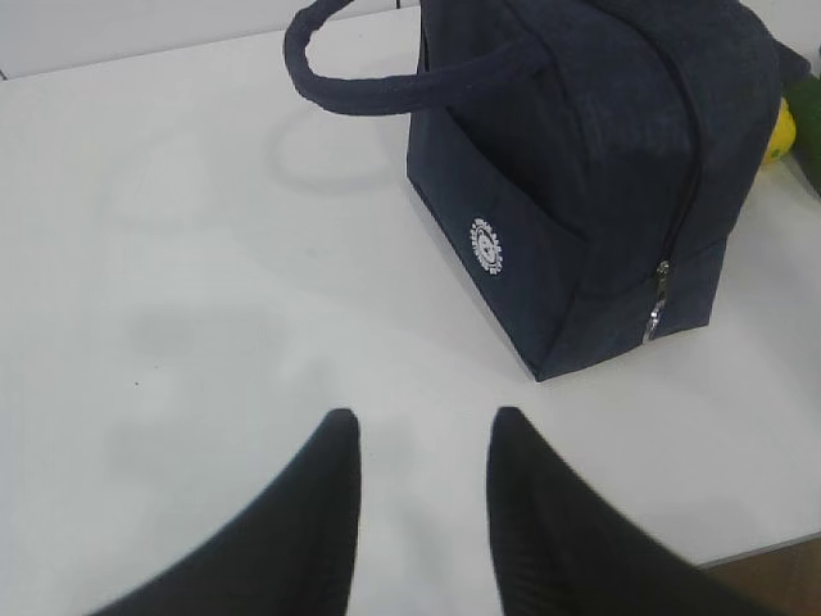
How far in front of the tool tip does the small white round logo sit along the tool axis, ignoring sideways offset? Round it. about 27 cm
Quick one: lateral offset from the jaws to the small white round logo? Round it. right by 4 cm
